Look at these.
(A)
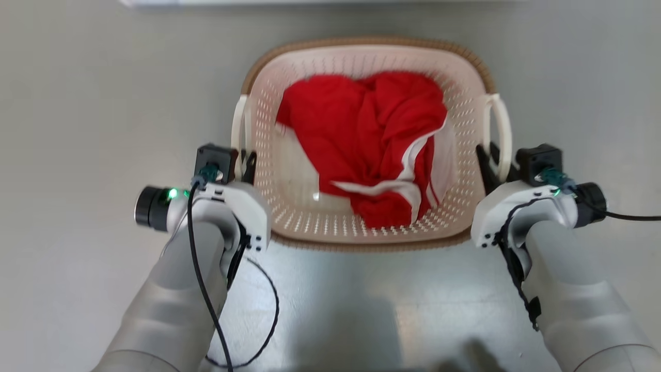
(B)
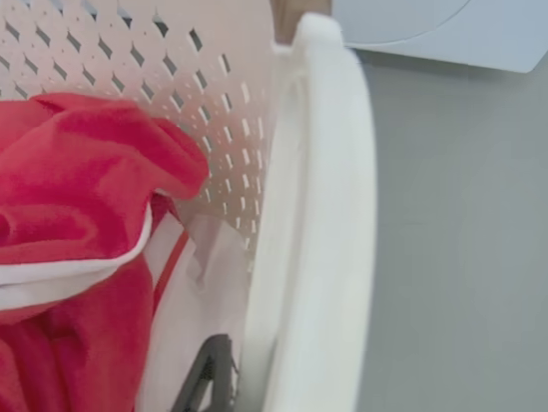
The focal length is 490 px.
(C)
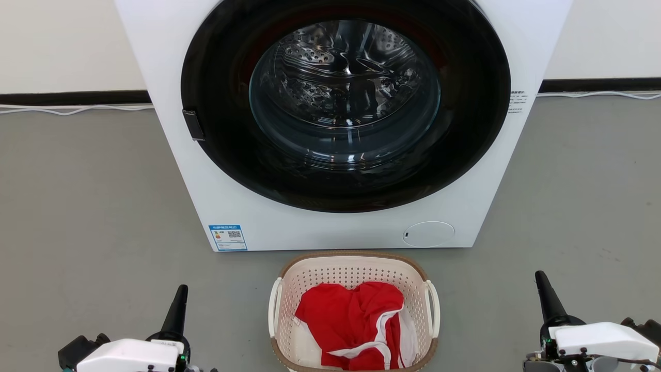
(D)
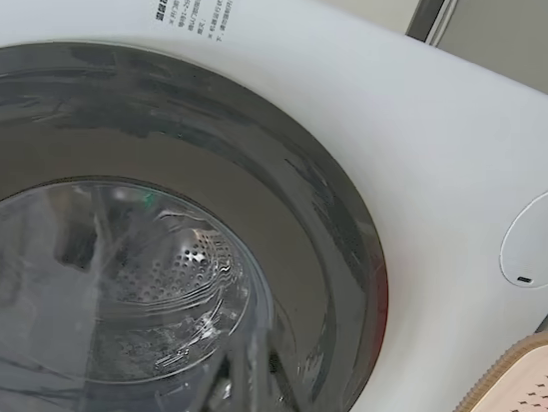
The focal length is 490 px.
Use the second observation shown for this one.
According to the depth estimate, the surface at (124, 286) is 14.5cm from the camera.
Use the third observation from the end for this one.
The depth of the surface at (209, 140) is 18.2cm.
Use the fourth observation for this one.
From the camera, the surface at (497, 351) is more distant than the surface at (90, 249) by 13.4cm.
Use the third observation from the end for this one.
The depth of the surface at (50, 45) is 18.1cm.
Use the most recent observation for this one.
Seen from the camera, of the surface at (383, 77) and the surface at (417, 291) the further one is the surface at (417, 291).
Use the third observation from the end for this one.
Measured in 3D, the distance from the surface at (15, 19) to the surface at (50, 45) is 1.3cm.
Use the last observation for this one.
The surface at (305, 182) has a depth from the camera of 41.5cm.
